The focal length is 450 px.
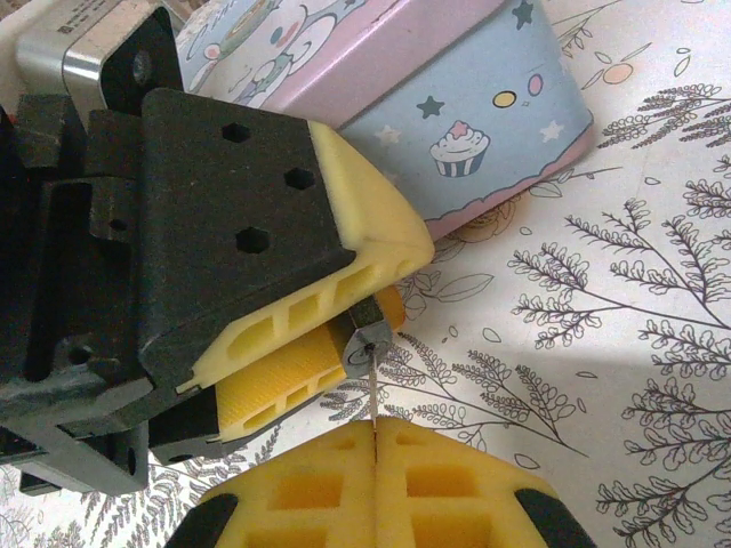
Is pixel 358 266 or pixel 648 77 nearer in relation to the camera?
pixel 358 266

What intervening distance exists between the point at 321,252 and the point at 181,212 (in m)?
0.03

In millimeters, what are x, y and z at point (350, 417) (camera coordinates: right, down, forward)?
(-6, 49, 154)

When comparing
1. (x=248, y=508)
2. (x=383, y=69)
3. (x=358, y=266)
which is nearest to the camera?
(x=248, y=508)

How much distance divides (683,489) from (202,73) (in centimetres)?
20.8

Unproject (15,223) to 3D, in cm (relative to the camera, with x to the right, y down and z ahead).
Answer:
(-5.7, -0.8, 7.1)

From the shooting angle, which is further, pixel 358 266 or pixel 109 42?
pixel 109 42

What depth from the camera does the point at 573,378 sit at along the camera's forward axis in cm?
11.7

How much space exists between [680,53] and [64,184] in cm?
17.7

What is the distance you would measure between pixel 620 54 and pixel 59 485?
20.8cm

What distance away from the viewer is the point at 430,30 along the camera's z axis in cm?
10.3

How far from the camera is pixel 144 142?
88 mm

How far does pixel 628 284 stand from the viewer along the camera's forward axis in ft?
0.39

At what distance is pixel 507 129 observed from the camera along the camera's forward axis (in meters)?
0.13

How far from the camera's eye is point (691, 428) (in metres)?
0.10

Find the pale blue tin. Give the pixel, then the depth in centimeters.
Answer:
(457,126), 12.5 centimeters

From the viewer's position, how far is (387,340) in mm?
114

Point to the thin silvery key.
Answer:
(374, 394)

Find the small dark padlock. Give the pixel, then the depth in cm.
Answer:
[368,336], 10.8 cm

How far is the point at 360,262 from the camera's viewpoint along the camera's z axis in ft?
0.29
